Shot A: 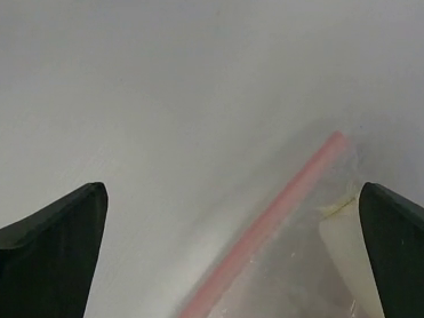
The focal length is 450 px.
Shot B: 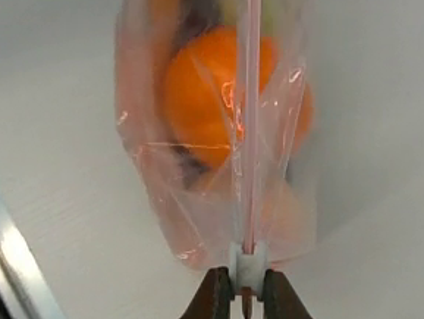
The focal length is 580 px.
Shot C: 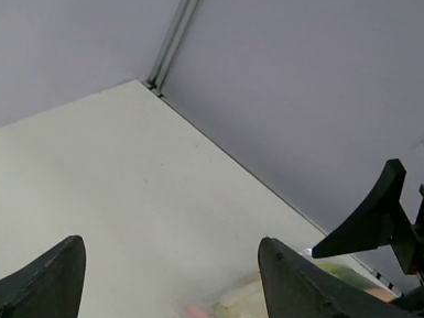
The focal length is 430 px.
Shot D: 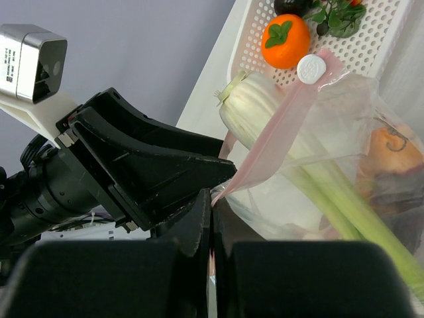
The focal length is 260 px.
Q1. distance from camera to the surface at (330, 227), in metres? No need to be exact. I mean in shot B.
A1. I'd estimate 0.43 m.

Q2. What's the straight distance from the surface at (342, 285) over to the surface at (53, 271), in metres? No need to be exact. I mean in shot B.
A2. Just about 0.21 m.

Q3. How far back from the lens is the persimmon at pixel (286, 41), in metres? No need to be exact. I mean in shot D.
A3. About 0.40 m.

